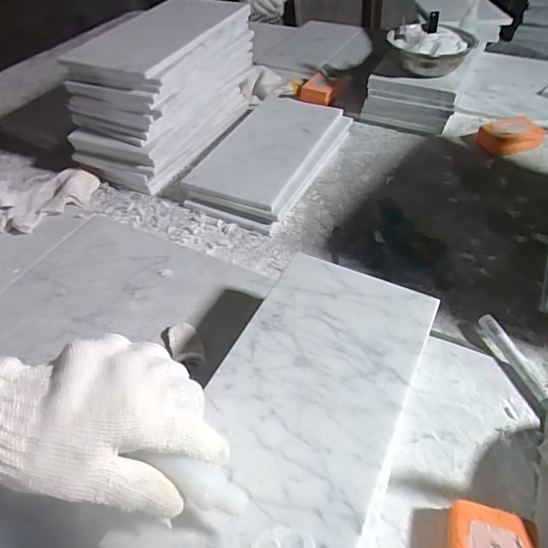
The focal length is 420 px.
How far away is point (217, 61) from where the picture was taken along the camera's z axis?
69.8 cm

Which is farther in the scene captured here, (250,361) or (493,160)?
(493,160)

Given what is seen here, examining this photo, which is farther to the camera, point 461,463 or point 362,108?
point 362,108

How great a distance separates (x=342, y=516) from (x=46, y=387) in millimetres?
206

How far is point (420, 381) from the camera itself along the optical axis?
0.435 meters

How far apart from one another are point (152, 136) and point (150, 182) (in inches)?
2.79

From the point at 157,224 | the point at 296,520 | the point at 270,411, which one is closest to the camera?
the point at 296,520

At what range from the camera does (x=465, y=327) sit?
49.5 cm

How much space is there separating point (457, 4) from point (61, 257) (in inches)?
45.31

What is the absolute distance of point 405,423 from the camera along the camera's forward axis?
1.322 feet

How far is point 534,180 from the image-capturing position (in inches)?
27.02

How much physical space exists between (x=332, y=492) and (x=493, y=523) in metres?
0.135

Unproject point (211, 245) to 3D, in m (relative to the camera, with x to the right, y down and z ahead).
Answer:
(-0.088, -0.040, 0.593)

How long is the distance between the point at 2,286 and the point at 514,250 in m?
0.686

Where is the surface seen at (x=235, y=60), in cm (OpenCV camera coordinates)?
(-6.8, -38.1, 75.0)

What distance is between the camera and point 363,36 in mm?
1060

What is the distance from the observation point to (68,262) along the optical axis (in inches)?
22.16

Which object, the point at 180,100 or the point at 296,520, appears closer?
the point at 296,520

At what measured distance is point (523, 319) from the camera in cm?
49.5

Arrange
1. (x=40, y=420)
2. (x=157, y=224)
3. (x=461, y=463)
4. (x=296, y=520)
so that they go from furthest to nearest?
(x=157, y=224) > (x=461, y=463) > (x=296, y=520) > (x=40, y=420)

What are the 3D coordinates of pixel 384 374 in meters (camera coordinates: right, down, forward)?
(0.093, 0.084, 0.353)

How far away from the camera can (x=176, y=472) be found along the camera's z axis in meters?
0.257

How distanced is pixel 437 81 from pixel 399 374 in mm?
614
